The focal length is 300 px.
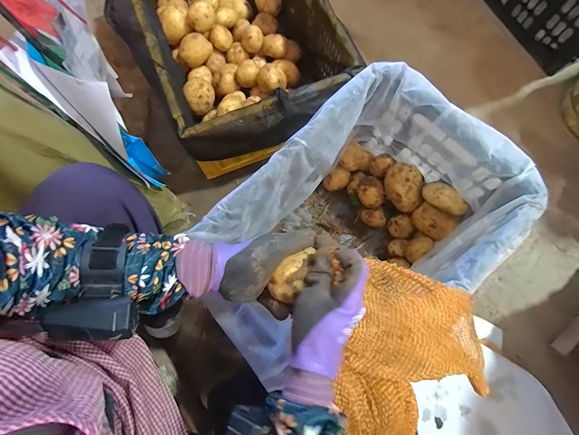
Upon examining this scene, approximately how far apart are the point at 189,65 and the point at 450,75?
2.378ft

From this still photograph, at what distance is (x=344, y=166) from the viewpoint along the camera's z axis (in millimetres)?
706

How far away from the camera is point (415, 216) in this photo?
0.66m

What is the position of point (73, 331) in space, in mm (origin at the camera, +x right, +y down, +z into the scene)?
(-186, 98, 262)

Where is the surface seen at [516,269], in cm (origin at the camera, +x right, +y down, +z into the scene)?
(55.0, 12.6, 73.8)

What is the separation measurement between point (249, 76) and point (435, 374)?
712 mm

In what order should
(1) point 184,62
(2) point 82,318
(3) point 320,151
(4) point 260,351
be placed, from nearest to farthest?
(2) point 82,318, (4) point 260,351, (3) point 320,151, (1) point 184,62

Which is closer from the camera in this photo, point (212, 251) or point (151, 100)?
point (212, 251)

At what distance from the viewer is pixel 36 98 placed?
0.43m

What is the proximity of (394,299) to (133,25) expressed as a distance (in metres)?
0.71

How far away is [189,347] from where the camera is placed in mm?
685

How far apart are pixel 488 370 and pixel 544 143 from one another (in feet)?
1.95

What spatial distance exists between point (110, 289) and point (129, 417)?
0.17m

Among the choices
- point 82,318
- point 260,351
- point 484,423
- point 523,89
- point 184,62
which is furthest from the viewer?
point 523,89

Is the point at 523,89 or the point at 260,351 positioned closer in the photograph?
the point at 260,351

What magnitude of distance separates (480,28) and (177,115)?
0.93 metres

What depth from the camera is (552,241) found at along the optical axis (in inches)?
29.61

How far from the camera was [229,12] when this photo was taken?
2.648ft

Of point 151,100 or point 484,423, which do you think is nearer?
point 484,423

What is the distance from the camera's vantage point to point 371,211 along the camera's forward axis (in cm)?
71.9

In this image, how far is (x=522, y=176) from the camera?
1.569 feet

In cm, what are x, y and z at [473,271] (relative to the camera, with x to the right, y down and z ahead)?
(27.4, 8.1, 45.2)

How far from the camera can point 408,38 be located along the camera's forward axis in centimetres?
88.6
